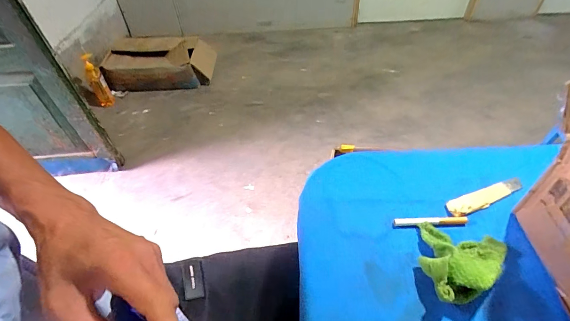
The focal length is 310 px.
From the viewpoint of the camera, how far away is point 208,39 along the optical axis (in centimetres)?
201.9

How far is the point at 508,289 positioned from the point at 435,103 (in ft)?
4.46

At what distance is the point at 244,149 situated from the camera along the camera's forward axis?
134.5 centimetres

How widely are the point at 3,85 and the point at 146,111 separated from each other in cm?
63.2

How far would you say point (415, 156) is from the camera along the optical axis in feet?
1.43

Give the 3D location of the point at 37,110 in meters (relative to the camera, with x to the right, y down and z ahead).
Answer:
(-0.862, -0.173, 1.062)

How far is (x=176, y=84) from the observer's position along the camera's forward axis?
5.525 feet

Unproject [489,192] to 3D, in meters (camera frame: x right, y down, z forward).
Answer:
(0.259, 0.041, 0.386)

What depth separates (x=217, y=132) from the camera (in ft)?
4.90

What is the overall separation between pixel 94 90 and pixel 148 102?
0.915ft

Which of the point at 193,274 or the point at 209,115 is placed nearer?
the point at 193,274

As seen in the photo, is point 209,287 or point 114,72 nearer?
point 209,287

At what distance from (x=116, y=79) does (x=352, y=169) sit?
1726 mm

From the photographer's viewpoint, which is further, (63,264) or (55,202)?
(55,202)

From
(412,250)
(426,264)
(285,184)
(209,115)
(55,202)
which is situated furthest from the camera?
(209,115)

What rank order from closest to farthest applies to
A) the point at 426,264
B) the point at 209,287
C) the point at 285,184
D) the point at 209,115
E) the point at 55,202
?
the point at 55,202 < the point at 426,264 < the point at 209,287 < the point at 285,184 < the point at 209,115

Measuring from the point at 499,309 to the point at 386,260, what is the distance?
0.11 meters

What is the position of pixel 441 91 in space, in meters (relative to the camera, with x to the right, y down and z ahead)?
(0.786, -0.346, 1.532)

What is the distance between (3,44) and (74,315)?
41.24 inches

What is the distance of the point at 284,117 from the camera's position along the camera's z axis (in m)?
1.49

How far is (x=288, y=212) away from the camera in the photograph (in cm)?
110.7

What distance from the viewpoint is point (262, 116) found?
1511 mm

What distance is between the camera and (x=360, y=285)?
1.064 ft
